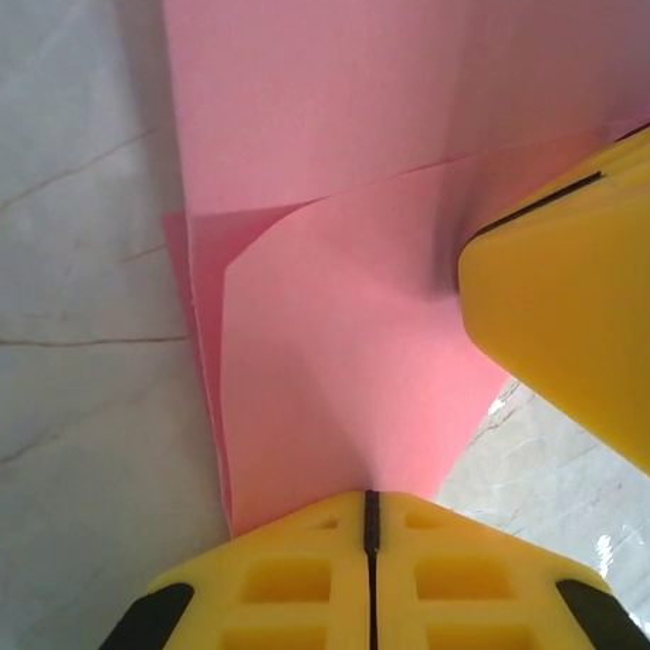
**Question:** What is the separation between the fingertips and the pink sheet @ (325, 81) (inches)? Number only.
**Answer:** 2.7

